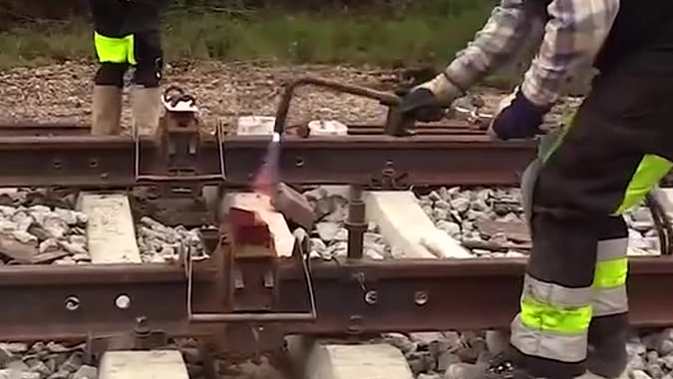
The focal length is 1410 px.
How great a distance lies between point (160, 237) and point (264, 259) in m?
1.94

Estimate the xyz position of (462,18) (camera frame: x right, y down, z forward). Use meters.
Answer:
(1.50, -2.05, 17.04)

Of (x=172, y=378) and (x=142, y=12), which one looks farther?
(x=142, y=12)

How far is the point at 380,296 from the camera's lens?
4418 mm

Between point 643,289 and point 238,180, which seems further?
point 238,180

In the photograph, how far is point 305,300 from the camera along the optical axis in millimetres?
4293

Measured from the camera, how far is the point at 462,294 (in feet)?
14.8

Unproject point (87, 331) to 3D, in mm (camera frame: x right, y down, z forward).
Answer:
(-764, 436, 4298)

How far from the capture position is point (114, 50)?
7843 mm

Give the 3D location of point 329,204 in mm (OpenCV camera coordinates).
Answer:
(-33, 71, 6495)

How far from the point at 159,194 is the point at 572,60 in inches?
125

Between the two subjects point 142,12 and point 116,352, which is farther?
point 142,12

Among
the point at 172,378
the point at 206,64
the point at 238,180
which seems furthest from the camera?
the point at 206,64

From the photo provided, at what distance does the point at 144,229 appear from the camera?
6.12 m

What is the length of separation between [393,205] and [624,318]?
6.87ft

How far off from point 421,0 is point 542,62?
1502 centimetres

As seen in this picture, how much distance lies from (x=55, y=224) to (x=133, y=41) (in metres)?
2.01

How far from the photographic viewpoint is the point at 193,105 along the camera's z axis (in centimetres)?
676

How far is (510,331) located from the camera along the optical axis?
4.42 meters

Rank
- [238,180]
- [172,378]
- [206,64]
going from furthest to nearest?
[206,64], [238,180], [172,378]

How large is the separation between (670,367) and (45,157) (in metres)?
3.32

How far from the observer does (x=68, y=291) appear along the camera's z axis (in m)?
4.30

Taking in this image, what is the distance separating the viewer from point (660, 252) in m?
5.31
